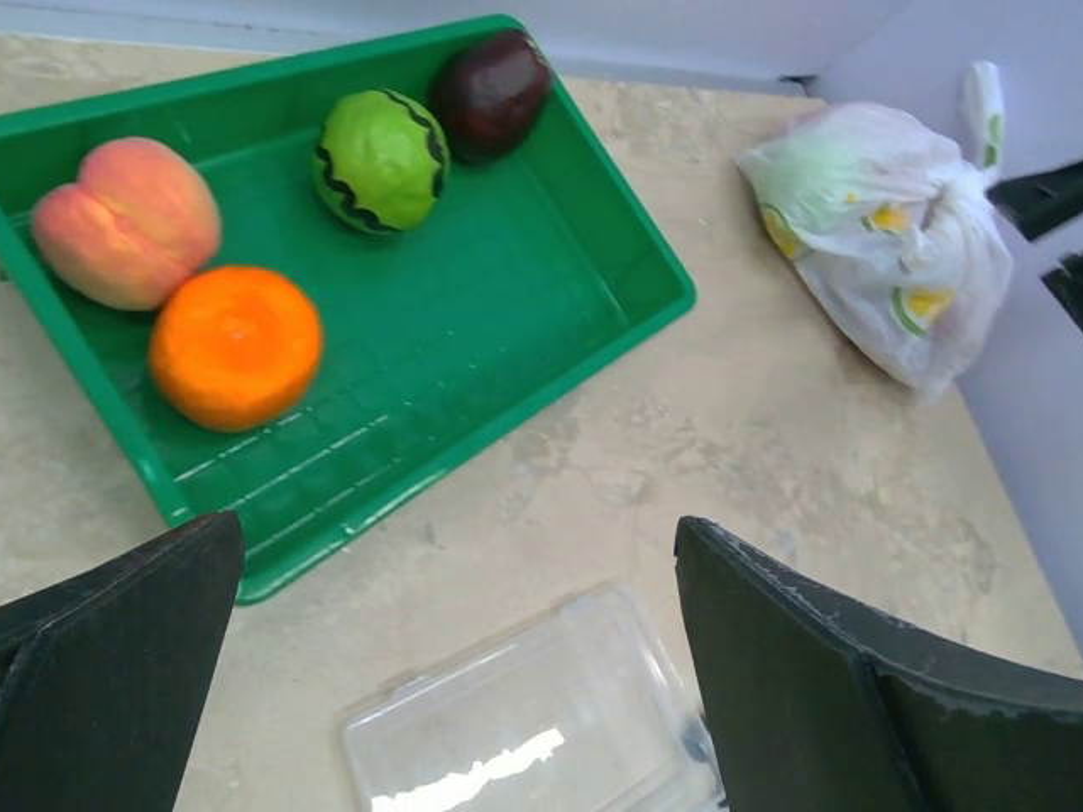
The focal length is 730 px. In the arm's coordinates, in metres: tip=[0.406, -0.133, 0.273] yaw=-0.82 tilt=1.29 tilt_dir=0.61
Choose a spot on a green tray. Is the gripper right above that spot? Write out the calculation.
Green tray: at (484, 305)
Going straight down, the gripper lands at: (238, 646)
Error right in the picture ≈ 0.129 m
Error up in the picture ≈ 0.227 m
Picture right, in the arm's axes = (cos(yaw), sin(yaw)) = (cos(-0.82), sin(-0.82)) = (0.682, -0.731)
Picture up, in the arm's axes = (-sin(yaw), cos(yaw)) = (0.731, 0.682)
Move = error right * picture right + error up * picture up = 0.129 * (0.682, -0.731) + 0.227 * (0.731, 0.682) = (0.254, 0.061) m
Target = tip + move = (0.406, -0.133) + (0.254, 0.061) = (0.660, -0.072) m
Length of the move = sqrt(0.254^2 + 0.061^2) = 0.261 m
Lined up (within 0.02 m)? 0.261 >= 0.02, so no
